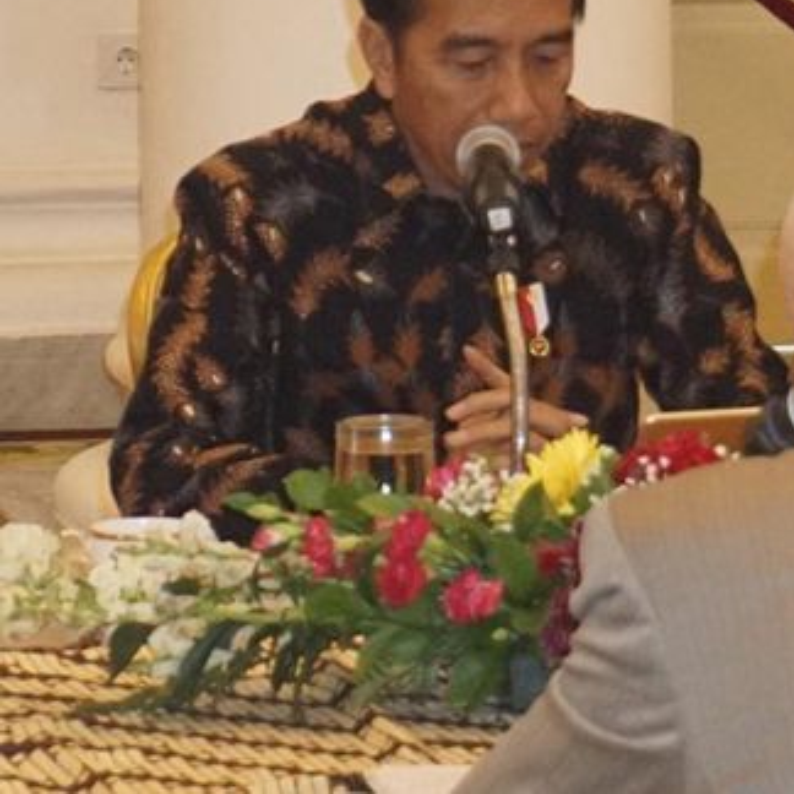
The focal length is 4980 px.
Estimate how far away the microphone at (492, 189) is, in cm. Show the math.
Edge pixels: (495, 124), (495, 271)
Actual span parallel to the image plane: about 11.9 cm
Span in the image = 271 - 124 = 147 px
Depth = focal length * actual span / span in the image = 4980 * 11.9 / 147 = 403.1 cm
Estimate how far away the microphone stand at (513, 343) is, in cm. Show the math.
Edge pixels: (502, 245), (523, 466)
Actual span parallel to the image plane: about 17.0 cm
Span in the image = sqrt((523 - 502)^2 + (466 - 245)^2) = 222 px
Depth = focal length * actual span / span in the image = 4980 * 17.0 / 222 = 381.4 cm
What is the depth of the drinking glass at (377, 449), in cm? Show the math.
Edge pixels: (334, 453), (435, 453)
Actual span parallel to the image plane: about 7.3 cm
Span in the image = 435 - 334 = 101 px
Depth = focal length * actual span / span in the image = 4980 * 7.3 / 101 = 359.9 cm
